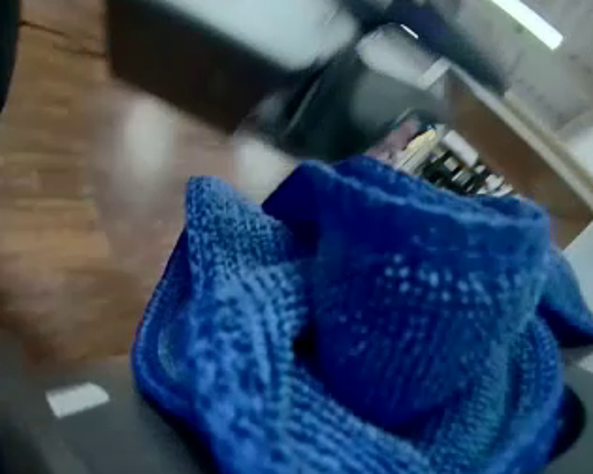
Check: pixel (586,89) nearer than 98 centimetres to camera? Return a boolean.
False

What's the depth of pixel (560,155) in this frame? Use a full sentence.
From the viewpoint of this photo, pixel (560,155) is 61.7 centimetres away.

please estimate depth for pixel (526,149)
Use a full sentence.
The distance from the camera to pixel (526,149) is 74.0 centimetres.

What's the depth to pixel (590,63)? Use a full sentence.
Seen from the camera, pixel (590,63) lies at a depth of 160.6 centimetres.

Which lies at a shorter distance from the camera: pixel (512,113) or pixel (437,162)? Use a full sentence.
Out of pixel (512,113) and pixel (437,162), closest to the camera is pixel (512,113).

